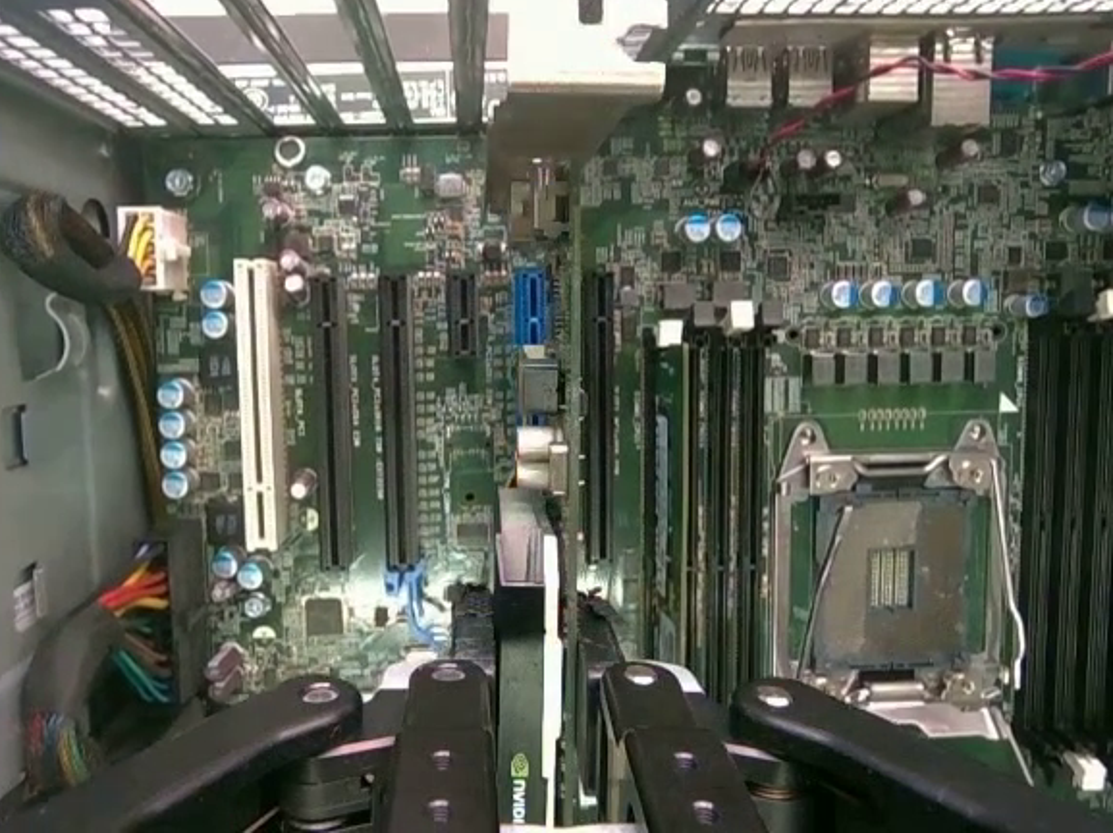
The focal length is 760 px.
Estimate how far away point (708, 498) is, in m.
0.240
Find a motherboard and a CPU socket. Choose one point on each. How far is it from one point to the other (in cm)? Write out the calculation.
Motherboard: pixel (379, 218), depth ≈ 23.2 cm
CPU socket: pixel (894, 573), depth ≈ 24.4 cm
Difference across the image ≈ 19.9 cm
Depth difference = 24.4 - 23.2 = 1.2 cm
Total distance = √(difference across the image² + depth difference²) = √(19.9² + 1.2²) = 19.9 cm
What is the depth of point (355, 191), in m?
0.231
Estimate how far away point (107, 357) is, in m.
0.219
